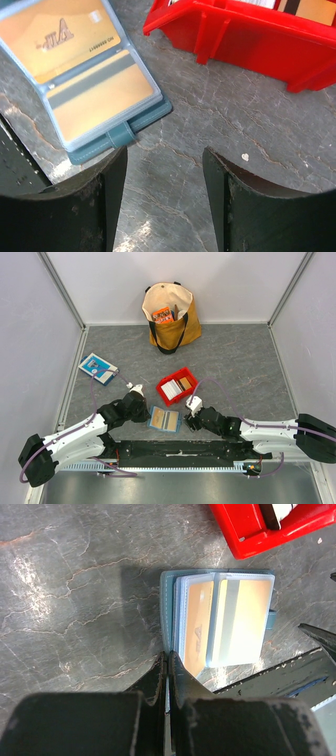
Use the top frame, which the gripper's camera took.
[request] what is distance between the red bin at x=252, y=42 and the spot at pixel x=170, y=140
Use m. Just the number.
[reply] 0.103
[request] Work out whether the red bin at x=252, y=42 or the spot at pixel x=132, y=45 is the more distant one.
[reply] spot at pixel x=132, y=45
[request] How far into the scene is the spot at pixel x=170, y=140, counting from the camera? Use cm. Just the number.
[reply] 19.1
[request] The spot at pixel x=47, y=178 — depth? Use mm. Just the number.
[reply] 187
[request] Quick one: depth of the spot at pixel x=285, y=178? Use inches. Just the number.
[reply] 7.3
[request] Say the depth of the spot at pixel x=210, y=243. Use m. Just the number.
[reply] 0.177
